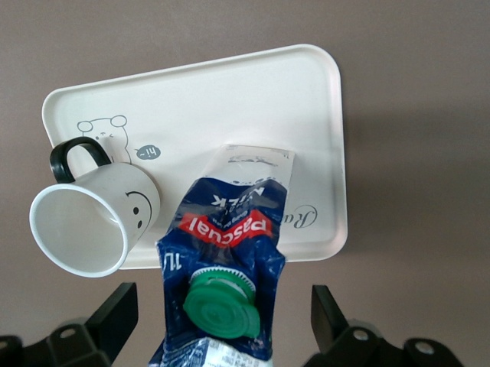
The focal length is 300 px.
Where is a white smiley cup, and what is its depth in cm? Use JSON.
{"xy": [96, 218], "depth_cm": 33.6}
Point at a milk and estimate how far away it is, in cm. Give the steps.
Pixel: (222, 252)
Opposite edges: (158, 253), (284, 263)
Span in the image = sqrt((284 - 158)**2 + (263 - 253)**2) = 126 px
True span ~ 5.7 cm
Depth = focal length * true span / span in the image = 300 * 5.7 / 126 = 13.6 cm
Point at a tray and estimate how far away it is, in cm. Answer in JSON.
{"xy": [230, 100], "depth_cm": 28.8}
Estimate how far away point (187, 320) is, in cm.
13.7
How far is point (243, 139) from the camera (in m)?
0.300
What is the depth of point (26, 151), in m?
0.344
